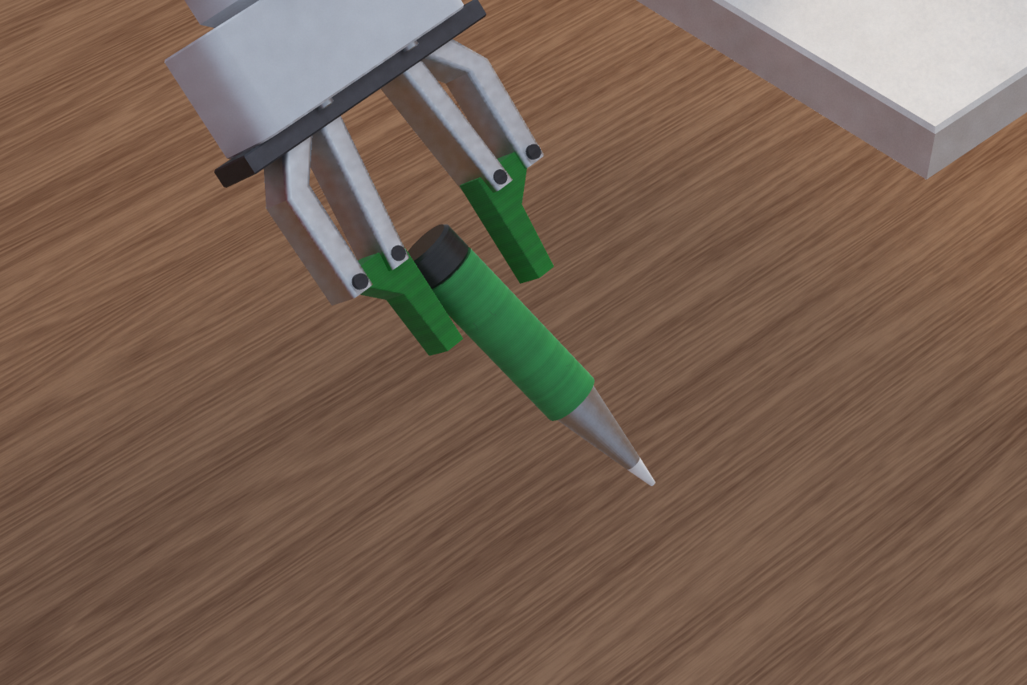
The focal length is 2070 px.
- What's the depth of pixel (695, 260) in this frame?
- ~2.00 m
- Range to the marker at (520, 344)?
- ~0.60 m
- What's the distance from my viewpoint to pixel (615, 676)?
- ~1.65 m
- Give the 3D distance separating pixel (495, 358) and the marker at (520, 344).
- ~0.01 m
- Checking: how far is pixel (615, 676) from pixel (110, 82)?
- ~0.92 m
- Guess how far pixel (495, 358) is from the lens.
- ~0.61 m
